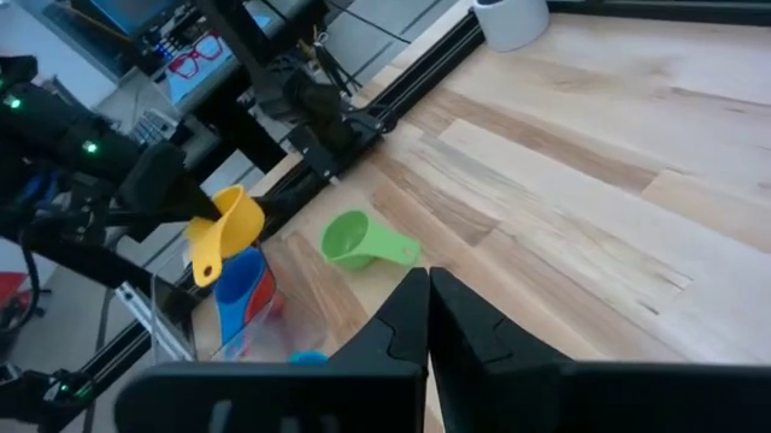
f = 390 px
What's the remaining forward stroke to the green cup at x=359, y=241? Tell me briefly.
About 34.2 cm, forward only.
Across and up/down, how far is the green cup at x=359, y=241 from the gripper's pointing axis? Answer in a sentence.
The in-plane displacement from the gripper axis to the green cup at x=359, y=241 amounts to 5.0 cm left and 13.8 cm down.
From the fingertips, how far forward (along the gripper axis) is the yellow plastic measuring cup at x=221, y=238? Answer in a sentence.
I'd say 26.2 cm.
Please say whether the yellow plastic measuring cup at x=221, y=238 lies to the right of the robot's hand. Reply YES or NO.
NO
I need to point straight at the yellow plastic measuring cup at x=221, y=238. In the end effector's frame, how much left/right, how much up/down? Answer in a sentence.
Move the gripper 18.3 cm left and 10.0 cm down.
